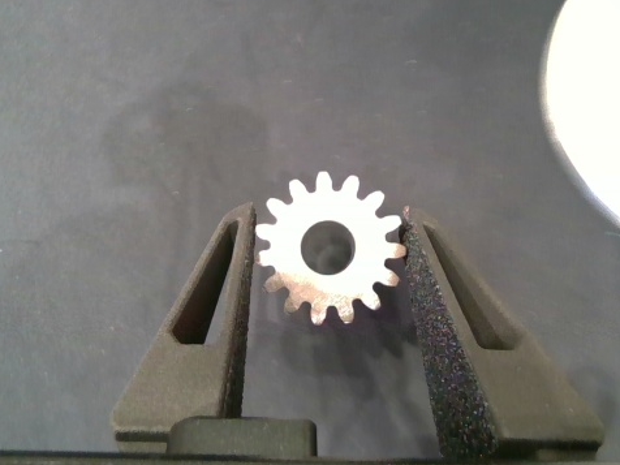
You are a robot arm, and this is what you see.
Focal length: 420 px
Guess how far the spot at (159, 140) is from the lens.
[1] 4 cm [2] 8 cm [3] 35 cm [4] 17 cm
[4] 17 cm
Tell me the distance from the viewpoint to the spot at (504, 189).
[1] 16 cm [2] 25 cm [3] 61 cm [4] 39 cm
[1] 16 cm
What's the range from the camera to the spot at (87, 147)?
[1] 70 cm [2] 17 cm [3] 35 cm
[2] 17 cm
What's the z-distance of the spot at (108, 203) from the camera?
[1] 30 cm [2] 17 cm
[2] 17 cm
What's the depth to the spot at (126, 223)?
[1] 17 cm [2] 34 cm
[1] 17 cm
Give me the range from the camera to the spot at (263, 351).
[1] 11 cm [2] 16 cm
[2] 16 cm
